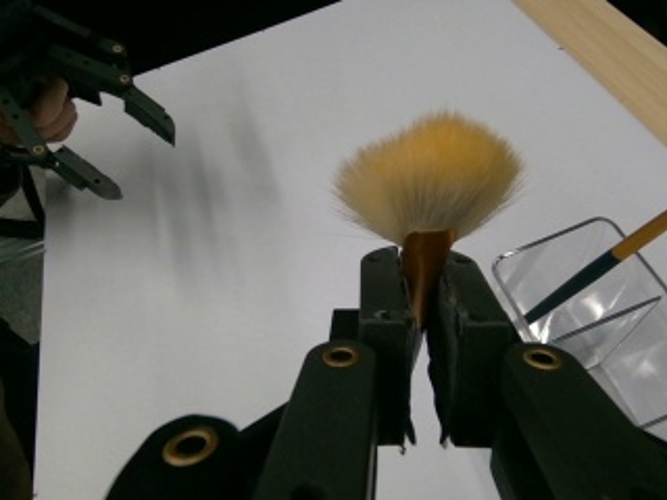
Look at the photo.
- The make-up brush at (x=428, y=182) — depth? Tell me briefly.
- Looks like 88 mm.
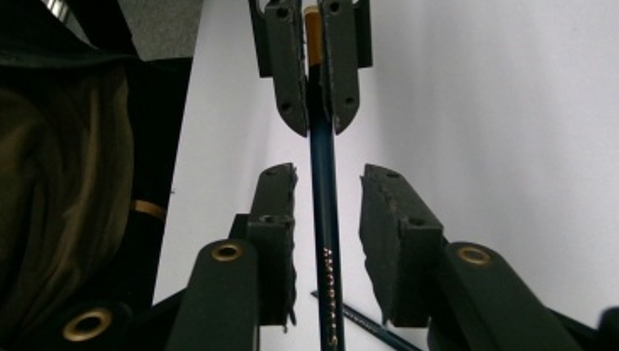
- The handle at (x=324, y=243) — depth? Tell me briefly.
- Looks like 112 mm.
